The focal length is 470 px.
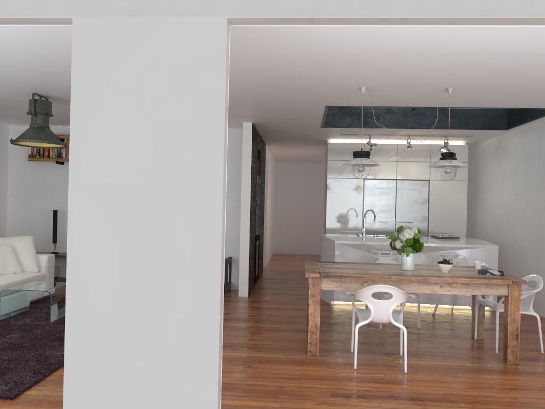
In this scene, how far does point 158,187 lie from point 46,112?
3640mm

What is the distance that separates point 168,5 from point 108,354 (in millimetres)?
1824

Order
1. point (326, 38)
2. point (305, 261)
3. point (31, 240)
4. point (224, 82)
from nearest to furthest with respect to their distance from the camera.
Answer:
point (224, 82), point (326, 38), point (305, 261), point (31, 240)

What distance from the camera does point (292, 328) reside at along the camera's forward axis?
512 centimetres

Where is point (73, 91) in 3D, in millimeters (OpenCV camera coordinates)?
(-1009, -574, 2396)

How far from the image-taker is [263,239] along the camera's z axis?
1006cm

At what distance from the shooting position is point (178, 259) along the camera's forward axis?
7.74 feet

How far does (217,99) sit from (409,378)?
2.68 metres

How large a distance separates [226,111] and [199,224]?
0.59m

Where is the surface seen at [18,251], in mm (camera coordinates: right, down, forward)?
(-3211, 590, 5975)

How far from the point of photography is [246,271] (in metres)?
6.80

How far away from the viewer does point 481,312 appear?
16.0ft

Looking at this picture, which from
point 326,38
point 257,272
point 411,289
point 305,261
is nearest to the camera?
point 326,38

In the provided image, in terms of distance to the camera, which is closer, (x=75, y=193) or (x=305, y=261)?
(x=75, y=193)

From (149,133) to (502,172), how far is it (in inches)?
254

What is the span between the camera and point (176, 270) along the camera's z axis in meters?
2.36

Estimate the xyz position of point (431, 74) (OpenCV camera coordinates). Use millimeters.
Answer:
(1388, -1137, 4123)

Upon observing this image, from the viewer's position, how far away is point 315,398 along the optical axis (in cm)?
327

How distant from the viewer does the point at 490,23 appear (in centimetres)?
234

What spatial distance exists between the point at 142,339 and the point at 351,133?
5.77 meters

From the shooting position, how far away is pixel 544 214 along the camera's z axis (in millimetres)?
6001

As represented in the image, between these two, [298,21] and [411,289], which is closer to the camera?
[298,21]

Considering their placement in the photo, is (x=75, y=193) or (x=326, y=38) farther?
(x=326, y=38)
